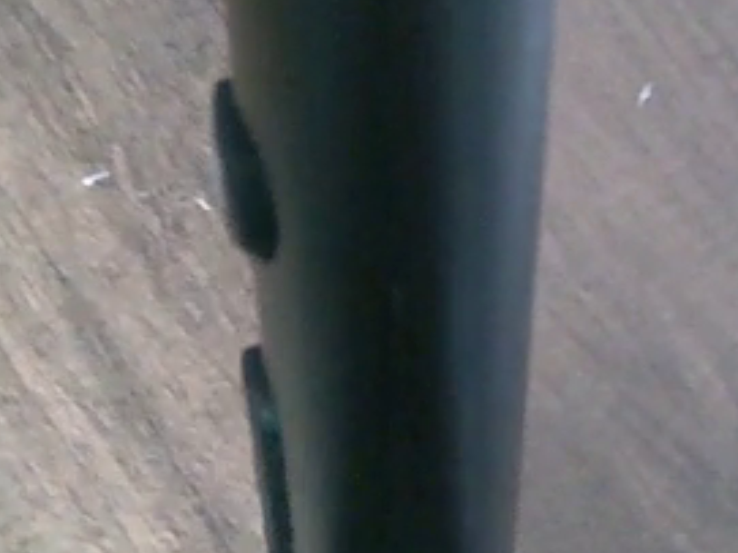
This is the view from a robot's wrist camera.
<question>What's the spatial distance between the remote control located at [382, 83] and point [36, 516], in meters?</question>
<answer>~0.189 m</answer>
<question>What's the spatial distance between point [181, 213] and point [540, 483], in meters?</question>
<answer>~0.106 m</answer>
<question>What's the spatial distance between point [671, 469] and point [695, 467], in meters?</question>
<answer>~0.008 m</answer>
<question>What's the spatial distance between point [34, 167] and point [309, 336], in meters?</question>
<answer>~0.193 m</answer>
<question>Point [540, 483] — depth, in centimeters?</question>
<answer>Its depth is about 25.6 cm.</answer>
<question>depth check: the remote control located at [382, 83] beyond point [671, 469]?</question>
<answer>No</answer>
